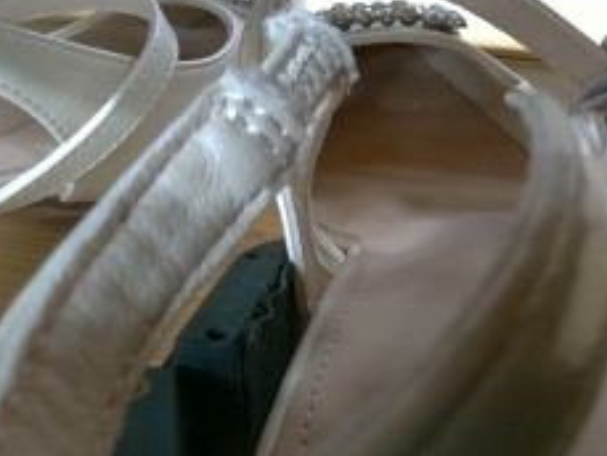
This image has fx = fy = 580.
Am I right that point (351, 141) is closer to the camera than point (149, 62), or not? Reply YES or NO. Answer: NO
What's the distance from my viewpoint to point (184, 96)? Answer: approx. 5.9 inches
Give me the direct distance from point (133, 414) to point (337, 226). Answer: approx. 4.6 inches
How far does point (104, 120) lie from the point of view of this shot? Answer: approx. 5.2 inches
